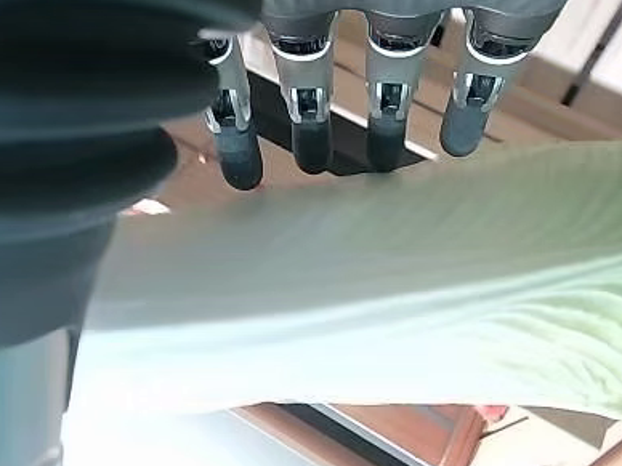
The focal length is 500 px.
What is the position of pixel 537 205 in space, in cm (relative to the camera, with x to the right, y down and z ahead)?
(7.8, -0.9, 17.0)

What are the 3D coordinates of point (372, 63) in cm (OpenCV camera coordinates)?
(1.8, -4.9, 15.3)

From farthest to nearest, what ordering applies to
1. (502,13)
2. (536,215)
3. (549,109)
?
(549,109) > (536,215) > (502,13)

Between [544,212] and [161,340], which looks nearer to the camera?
[161,340]

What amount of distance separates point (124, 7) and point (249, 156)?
132mm

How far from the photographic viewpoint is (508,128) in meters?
0.548

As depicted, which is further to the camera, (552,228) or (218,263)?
(552,228)

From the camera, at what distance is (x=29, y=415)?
0.236ft

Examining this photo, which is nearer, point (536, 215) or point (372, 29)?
point (372, 29)

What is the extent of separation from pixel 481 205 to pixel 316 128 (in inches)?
2.48

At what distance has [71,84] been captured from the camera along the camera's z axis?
0.053 m

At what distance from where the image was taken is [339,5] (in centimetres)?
10.6

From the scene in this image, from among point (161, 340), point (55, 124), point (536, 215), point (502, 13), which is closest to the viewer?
point (55, 124)

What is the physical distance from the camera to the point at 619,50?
48.2 cm

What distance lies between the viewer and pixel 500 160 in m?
0.160

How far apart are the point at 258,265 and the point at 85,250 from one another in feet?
0.269

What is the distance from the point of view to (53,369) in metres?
0.073

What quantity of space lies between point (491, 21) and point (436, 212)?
5.4 cm

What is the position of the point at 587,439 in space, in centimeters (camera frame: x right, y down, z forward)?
(23.4, 17.4, 39.6)

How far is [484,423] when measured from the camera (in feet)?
2.435

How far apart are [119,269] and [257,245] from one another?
0.150 feet

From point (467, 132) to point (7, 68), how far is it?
14.8 cm

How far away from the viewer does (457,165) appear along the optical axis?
0.160 metres
